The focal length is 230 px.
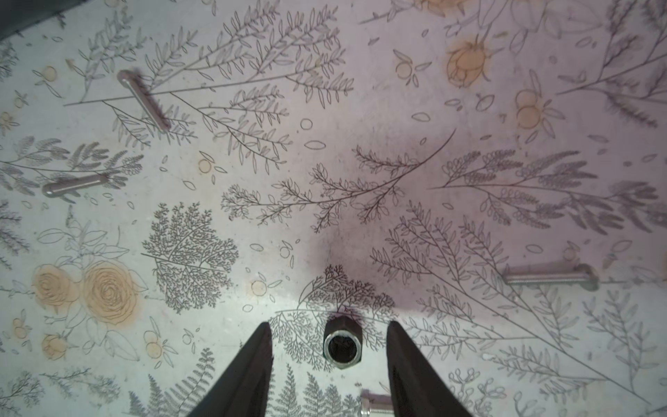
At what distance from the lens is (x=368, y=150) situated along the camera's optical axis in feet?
0.41

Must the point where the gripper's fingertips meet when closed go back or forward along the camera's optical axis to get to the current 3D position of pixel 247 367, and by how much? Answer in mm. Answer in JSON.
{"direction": "back", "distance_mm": 24}

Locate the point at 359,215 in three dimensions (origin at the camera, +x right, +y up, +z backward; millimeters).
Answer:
(16, -6, -128)

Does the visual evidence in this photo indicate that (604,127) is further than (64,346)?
No

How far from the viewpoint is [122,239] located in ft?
0.47

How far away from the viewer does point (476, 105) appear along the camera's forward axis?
4.61 inches

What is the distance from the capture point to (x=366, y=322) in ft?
0.43

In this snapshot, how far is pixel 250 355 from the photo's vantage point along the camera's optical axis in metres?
0.07

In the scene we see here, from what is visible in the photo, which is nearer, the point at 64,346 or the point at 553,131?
the point at 553,131

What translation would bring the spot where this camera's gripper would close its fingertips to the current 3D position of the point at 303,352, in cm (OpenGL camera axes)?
(-1.6, -3.1, -4.3)

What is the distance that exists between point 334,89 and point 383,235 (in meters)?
0.08

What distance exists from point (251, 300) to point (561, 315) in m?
0.17

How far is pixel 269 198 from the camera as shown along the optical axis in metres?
0.13

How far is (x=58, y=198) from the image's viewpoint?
0.15 meters

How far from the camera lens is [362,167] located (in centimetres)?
12.5

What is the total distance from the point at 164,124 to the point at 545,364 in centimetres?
24.3

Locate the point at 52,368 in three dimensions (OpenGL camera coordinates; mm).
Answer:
(-188, -104, -158)

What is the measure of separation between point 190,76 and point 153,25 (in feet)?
0.11

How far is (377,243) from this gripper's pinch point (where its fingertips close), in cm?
5.2

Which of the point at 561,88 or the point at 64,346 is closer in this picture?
the point at 561,88

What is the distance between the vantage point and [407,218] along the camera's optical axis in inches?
4.93

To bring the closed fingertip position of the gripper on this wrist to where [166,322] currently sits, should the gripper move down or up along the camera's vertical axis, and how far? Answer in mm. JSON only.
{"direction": "down", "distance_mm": 18}

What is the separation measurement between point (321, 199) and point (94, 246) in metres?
0.15

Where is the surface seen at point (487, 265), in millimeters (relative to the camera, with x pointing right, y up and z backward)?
(84, -30, -123)

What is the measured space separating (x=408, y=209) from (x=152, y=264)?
0.16 metres
